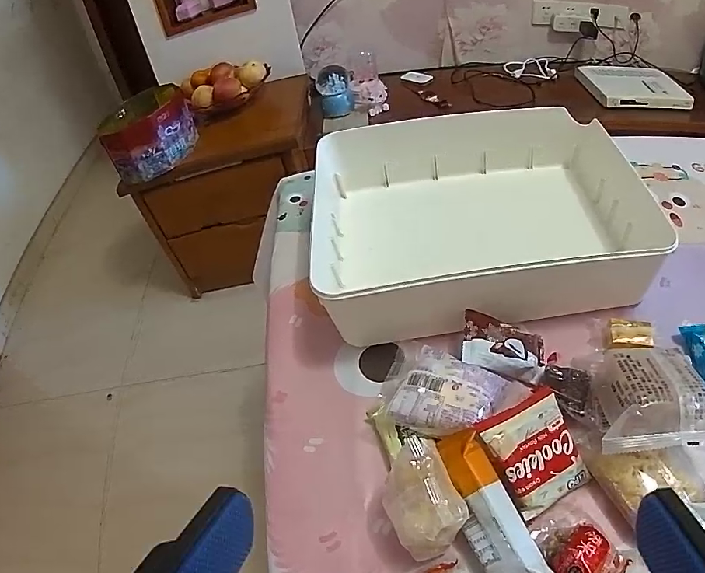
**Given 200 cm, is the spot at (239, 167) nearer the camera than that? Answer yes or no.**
yes

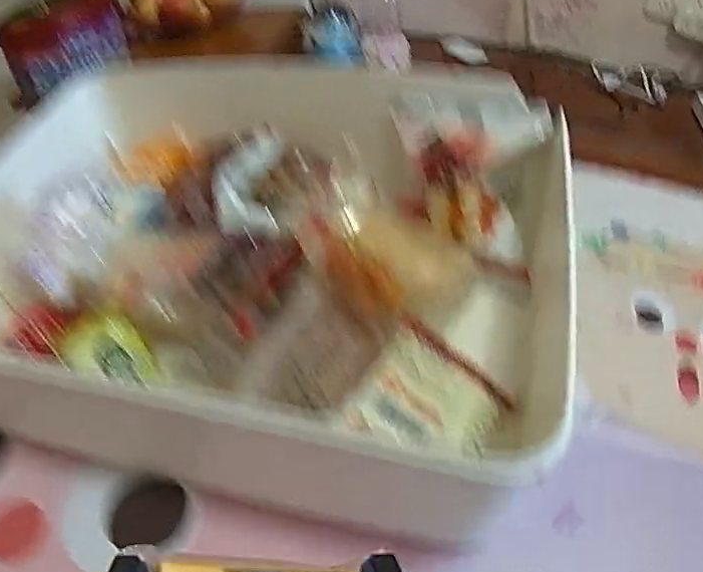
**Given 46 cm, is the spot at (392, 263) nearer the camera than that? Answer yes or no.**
yes

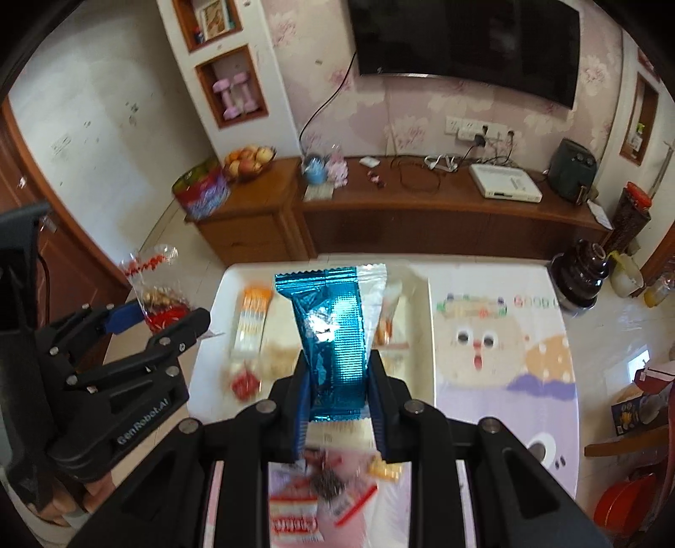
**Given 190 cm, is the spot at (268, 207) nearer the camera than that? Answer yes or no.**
yes

